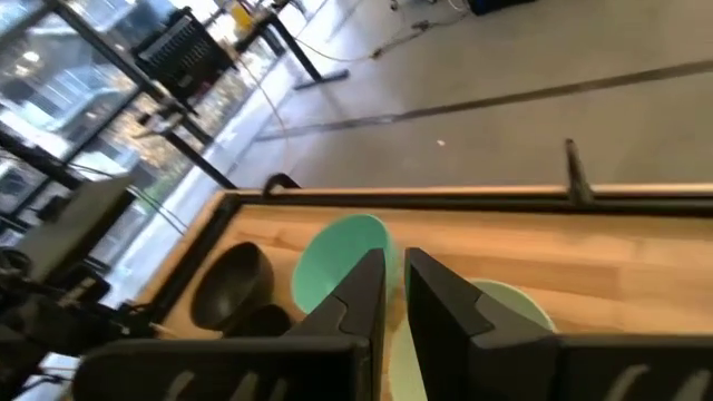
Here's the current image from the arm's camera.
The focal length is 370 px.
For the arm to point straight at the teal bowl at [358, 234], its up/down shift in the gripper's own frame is 16.6 cm down.
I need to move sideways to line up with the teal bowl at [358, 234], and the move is 1.7 cm left.
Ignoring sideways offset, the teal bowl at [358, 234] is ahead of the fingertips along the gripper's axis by 36.5 cm.
